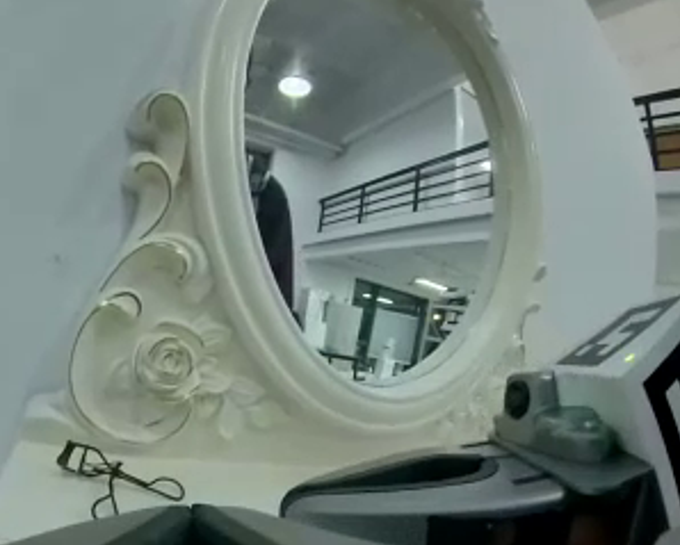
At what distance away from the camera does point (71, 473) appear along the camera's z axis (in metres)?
0.172

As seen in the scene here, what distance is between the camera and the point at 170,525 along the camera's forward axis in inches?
2.76

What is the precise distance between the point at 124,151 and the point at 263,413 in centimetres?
29.1

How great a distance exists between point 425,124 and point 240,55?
447.7cm

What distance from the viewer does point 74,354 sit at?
21.2cm

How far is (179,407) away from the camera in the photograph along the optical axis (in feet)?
0.866

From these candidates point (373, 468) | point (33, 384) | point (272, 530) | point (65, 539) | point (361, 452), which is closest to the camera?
point (65, 539)

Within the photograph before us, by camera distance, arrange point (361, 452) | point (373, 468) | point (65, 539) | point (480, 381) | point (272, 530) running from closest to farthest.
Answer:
point (65, 539) < point (272, 530) < point (373, 468) < point (361, 452) < point (480, 381)

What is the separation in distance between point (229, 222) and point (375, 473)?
223 millimetres

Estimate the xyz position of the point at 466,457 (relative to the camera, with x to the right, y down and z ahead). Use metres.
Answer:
(0.066, 0.084, 0.162)

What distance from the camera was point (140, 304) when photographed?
0.252 m

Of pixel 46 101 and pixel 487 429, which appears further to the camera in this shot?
pixel 487 429

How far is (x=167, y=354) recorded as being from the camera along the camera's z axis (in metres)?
0.248

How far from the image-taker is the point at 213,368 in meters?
0.291

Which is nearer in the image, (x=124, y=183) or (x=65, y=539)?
(x=65, y=539)

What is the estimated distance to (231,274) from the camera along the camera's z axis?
290 mm

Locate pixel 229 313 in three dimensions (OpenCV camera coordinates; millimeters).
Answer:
(-95, 35, 295)

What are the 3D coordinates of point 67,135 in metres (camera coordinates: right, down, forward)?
(-0.231, -0.141, 0.247)

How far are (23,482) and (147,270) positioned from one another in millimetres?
197

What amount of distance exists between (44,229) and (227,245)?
169mm

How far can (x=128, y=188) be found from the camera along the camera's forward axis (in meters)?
0.274

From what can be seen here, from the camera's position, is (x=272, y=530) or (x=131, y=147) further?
(x=131, y=147)

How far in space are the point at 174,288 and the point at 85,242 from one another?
0.315ft
